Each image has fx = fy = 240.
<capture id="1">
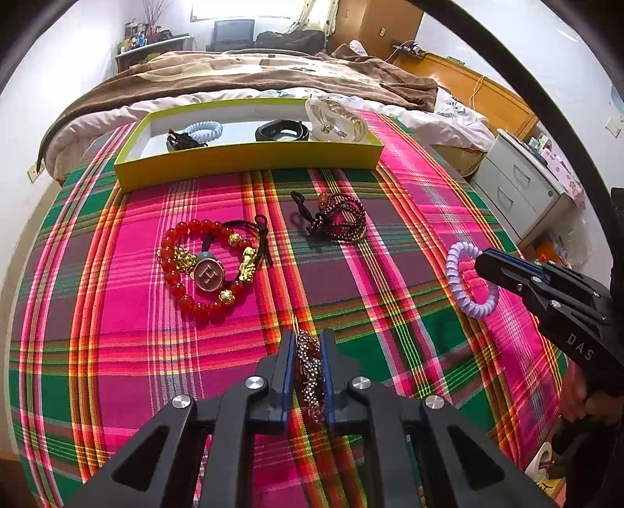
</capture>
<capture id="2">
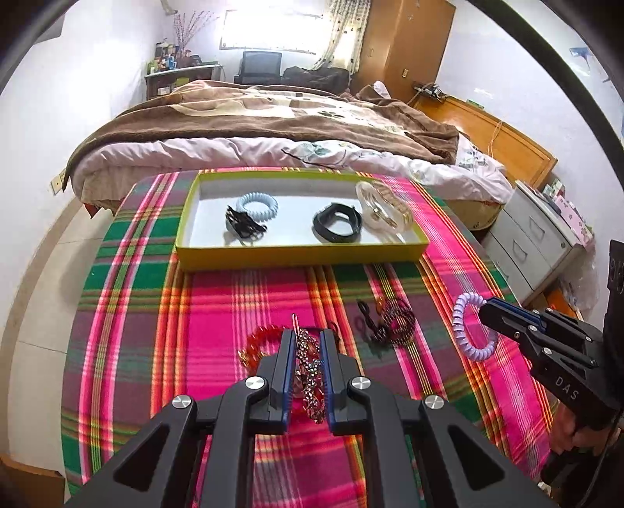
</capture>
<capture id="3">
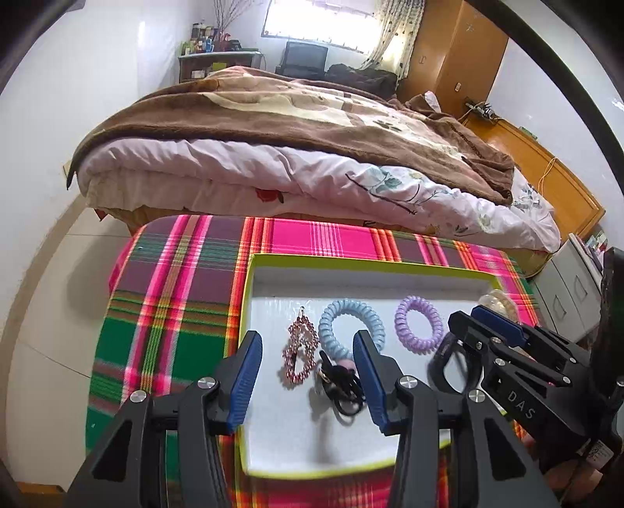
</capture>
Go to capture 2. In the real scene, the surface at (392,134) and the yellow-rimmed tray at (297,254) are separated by 41.1 inches, point to point.
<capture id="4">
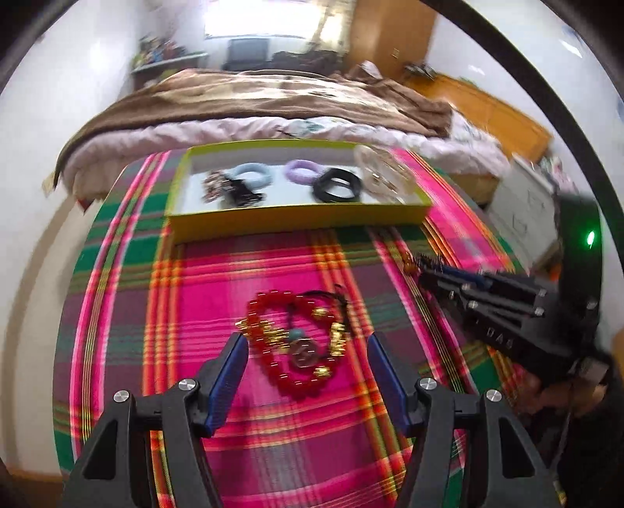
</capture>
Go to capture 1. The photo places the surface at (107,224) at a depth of 6.0 inches.
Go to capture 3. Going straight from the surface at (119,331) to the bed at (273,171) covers 16.3 inches.
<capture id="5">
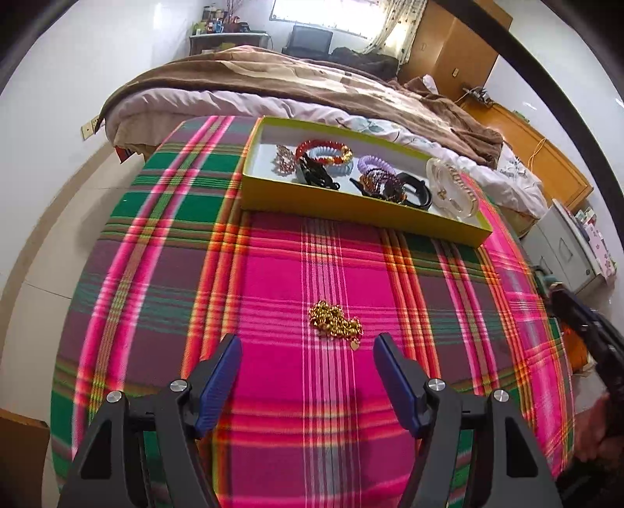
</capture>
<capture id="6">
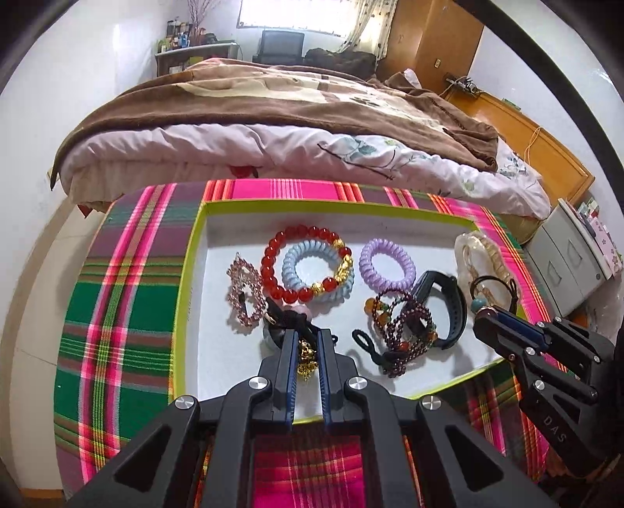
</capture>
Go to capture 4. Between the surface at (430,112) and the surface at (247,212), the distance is 53.7 inches.
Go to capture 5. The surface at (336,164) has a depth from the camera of 9.6 inches.
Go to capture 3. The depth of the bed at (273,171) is 18.1 inches.
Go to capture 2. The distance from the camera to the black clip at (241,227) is 9.9 inches.
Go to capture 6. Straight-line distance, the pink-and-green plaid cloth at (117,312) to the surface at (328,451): 6.7 inches.
